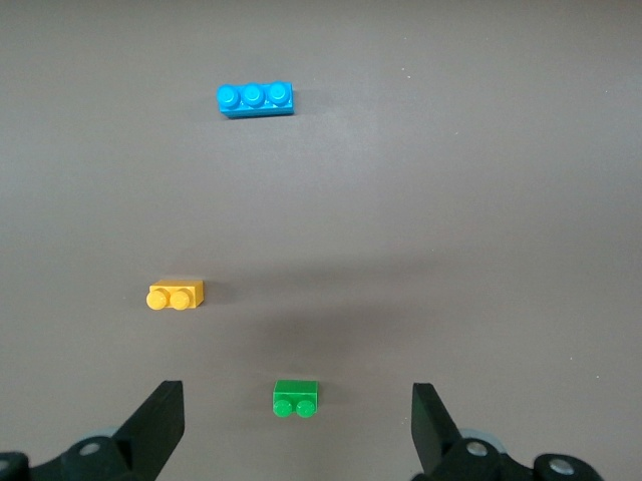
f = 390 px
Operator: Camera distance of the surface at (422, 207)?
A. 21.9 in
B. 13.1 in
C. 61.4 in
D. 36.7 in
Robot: A. 21.9 in
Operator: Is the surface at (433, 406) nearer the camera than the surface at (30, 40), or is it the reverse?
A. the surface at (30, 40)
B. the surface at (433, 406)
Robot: B. the surface at (433, 406)
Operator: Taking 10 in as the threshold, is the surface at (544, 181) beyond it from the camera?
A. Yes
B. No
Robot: A. Yes
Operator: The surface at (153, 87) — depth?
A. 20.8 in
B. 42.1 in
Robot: A. 20.8 in
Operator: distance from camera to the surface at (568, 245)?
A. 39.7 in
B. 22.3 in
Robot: B. 22.3 in
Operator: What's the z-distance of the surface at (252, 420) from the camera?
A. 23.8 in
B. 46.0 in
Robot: A. 23.8 in
